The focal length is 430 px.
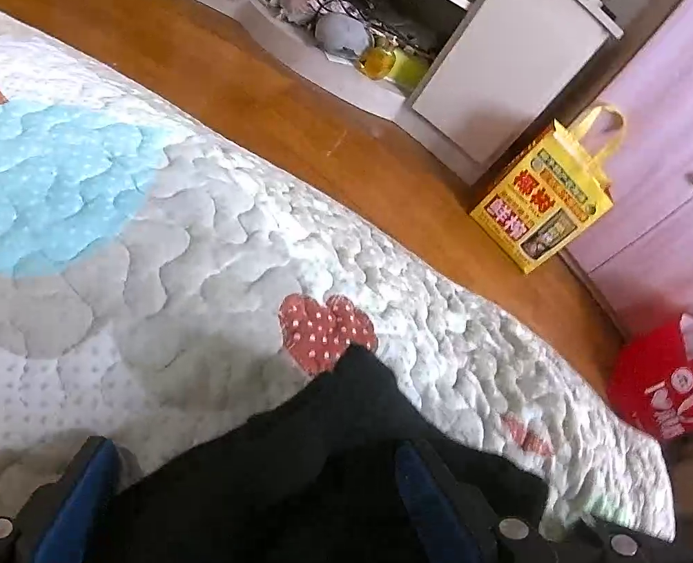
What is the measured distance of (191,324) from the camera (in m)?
0.126

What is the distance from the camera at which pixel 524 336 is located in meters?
0.235

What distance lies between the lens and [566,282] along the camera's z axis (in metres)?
1.341

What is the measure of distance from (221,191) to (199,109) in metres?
0.922

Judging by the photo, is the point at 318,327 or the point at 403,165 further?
the point at 403,165

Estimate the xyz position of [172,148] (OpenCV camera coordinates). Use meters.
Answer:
(-0.070, -0.058, 0.163)

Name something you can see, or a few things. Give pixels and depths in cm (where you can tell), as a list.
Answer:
- wooden floor (152, 12): 112.1 cm
- red bag (669, 379)
- yellow bag (547, 199): 101.8 cm

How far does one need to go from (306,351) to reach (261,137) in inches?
36.68

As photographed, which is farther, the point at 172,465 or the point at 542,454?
the point at 542,454

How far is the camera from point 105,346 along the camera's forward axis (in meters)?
0.109

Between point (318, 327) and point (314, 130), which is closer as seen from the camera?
point (318, 327)

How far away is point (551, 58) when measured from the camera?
88.5 centimetres

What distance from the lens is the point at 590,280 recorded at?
1.378 meters

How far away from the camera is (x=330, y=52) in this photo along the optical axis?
1117 millimetres

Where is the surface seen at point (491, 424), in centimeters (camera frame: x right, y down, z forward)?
(6.6, 6.0, 17.3)

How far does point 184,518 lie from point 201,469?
0.015 m

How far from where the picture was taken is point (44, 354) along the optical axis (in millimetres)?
97

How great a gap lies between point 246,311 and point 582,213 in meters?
1.092
